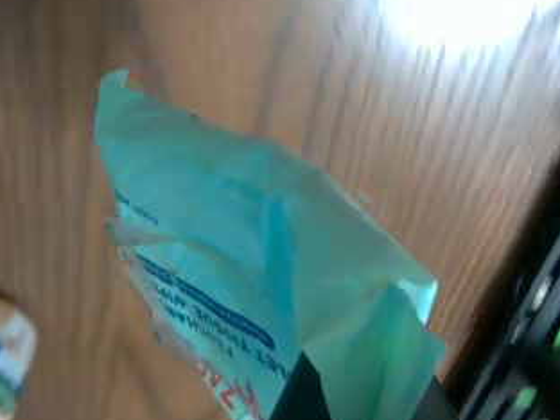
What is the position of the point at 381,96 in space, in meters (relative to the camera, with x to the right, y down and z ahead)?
(0.043, -0.048, 0.239)

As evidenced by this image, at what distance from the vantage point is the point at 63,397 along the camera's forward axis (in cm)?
35.9

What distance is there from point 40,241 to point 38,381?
0.106 meters

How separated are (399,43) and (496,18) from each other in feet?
0.130

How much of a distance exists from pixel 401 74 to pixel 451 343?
181mm

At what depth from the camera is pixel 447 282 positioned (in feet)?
1.011

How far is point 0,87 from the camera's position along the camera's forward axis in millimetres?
235

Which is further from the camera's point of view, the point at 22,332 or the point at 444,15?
the point at 22,332

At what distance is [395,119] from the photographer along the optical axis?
0.806 feet

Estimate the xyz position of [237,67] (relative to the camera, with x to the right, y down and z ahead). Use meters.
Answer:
(-0.016, -0.056, 0.230)

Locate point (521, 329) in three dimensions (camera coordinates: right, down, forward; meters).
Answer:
(0.135, 0.067, 0.314)

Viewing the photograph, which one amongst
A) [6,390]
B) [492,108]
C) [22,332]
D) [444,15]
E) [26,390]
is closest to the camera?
[444,15]

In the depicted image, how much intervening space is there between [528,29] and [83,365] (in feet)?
0.940

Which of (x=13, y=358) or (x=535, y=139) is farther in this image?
(x=13, y=358)

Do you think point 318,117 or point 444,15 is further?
point 318,117

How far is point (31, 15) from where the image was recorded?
0.217 m

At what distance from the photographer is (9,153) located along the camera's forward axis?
25.4cm

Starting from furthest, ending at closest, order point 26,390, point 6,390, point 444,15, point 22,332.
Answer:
1. point 26,390
2. point 22,332
3. point 6,390
4. point 444,15

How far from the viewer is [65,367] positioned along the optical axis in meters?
0.342

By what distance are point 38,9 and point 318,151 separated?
0.119 metres

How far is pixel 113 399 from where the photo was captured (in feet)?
1.191

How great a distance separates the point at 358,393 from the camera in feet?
0.241

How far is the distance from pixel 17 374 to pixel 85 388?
0.227ft
